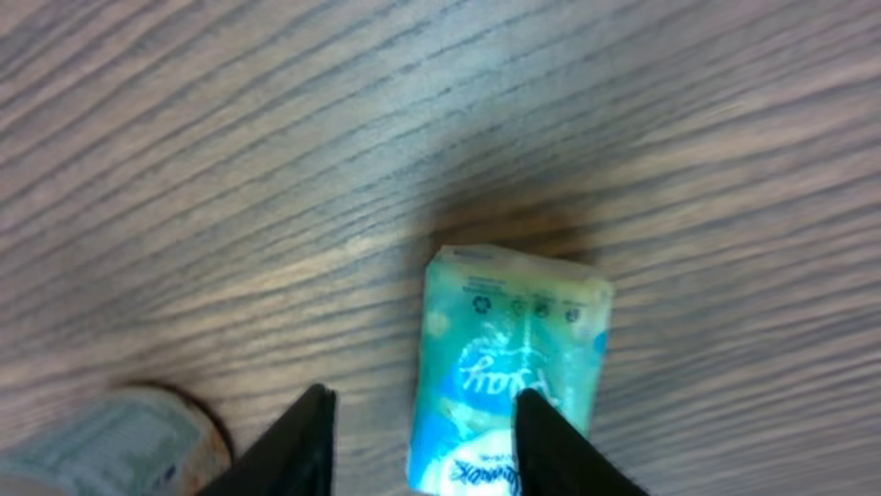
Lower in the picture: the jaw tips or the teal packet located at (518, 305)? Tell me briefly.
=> In the picture, the jaw tips appear lower than the teal packet located at (518, 305).
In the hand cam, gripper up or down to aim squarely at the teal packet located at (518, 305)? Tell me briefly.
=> In the picture, up.
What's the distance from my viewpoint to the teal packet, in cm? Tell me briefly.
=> Close to 11.3 centimetres.
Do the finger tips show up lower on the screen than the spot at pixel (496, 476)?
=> No.
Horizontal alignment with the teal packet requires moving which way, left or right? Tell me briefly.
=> I'd say right.
